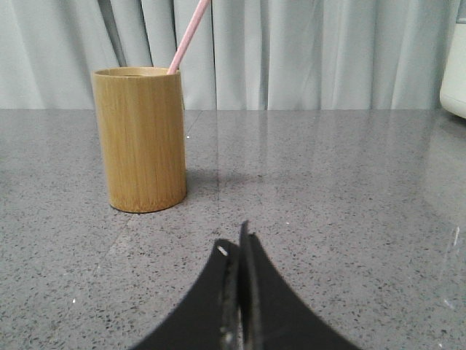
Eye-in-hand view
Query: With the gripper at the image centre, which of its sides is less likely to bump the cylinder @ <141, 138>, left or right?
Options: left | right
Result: right
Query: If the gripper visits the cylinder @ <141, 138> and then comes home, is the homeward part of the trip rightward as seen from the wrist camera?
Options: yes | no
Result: yes
